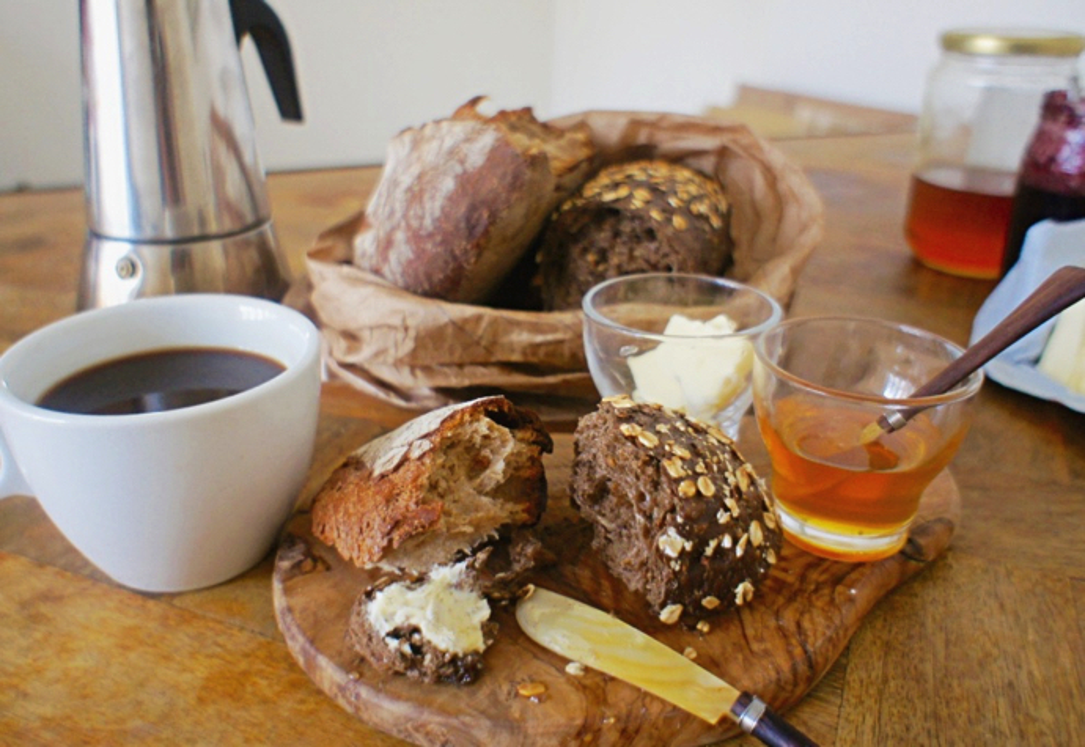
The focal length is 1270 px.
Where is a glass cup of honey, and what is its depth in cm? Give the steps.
Location: (835, 417)
Endpoints: (851, 559), (857, 320)
Span in pixels = sqrt((857 - 851)^2 + (559 - 320)^2) = 239 px
True span: about 8.8 cm
Depth = focal length * true span / span in pixels = 1270 * 8.8 / 239 = 46.8 cm
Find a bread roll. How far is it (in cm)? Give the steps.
Location: (467, 200)
Endpoints: (364, 269), (584, 128)
Span in pixels = sqrt((584 - 364)^2 + (269 - 128)^2) = 261 px
True span: about 11.7 cm
Depth = focal length * true span / span in pixels = 1270 * 11.7 / 261 = 56.9 cm
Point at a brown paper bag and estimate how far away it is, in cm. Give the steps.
Location: (548, 343)
Endpoints: (326, 371), (802, 178)
Span in pixels = sqrt((802 - 326)^2 + (371 - 178)^2) = 514 px
True span: about 23.3 cm
Depth = focal length * true span / span in pixels = 1270 * 23.3 / 514 = 57.6 cm
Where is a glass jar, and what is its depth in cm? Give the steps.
Location: (980, 140)
Endpoints: (936, 266), (1021, 30)
Span in pixels = sqrt((1021 - 936)^2 + (266 - 30)^2) = 251 px
True span: about 14.1 cm
Depth = focal length * true span / span in pixels = 1270 * 14.1 / 251 = 71.3 cm
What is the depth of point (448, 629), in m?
0.414
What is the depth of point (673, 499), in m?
0.436
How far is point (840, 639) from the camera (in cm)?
42.8
